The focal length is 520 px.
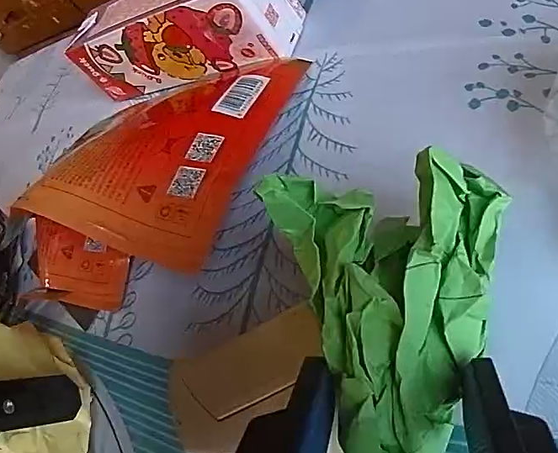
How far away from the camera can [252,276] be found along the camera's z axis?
0.193 metres

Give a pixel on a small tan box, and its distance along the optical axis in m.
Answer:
(237, 377), 0.148 m

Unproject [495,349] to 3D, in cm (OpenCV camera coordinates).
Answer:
(6.0, 3.5, 13.4)

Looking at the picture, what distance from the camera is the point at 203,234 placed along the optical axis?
191 millimetres

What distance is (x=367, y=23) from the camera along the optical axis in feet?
0.741

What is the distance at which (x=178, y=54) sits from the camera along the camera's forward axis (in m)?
0.258

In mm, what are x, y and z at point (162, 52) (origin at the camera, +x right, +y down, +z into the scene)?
(-65, -91, 261)

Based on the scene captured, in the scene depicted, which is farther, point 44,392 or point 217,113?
point 217,113

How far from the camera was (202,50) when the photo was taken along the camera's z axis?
0.821 ft

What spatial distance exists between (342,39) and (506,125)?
0.097 m

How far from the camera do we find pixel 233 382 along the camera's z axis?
14.8 centimetres

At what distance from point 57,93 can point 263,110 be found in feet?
0.838

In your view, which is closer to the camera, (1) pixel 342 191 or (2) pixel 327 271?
(2) pixel 327 271

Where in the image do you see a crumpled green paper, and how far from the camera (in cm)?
[406,310], 11.2 cm

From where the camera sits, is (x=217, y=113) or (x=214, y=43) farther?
(x=214, y=43)

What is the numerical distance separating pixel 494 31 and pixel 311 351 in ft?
0.476

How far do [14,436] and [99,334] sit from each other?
0.211ft

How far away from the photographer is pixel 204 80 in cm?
26.4

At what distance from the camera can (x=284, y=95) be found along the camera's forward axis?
22.2cm
